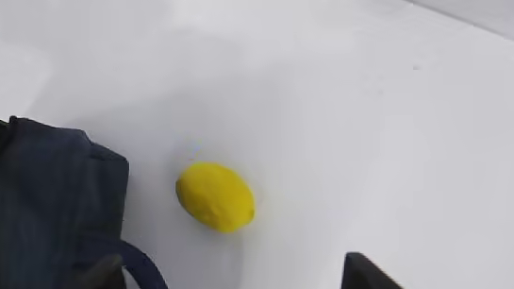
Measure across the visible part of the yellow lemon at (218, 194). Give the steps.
True size: about 5.4 cm
Edges: (195, 218), (239, 175)
Size in pixels = sqrt((239 - 195)^2 + (218 - 175)^2) = 62 px
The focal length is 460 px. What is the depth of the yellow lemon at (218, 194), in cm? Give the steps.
Depth = focal length * true size / size in pixels = 460 * 5.4 / 62 = 40.1 cm
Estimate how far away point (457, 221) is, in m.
0.401
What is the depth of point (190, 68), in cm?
44.3
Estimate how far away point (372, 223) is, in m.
0.405
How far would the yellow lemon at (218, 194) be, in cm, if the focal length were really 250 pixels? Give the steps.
Depth = focal length * true size / size in pixels = 250 * 5.4 / 62 = 21.8 cm
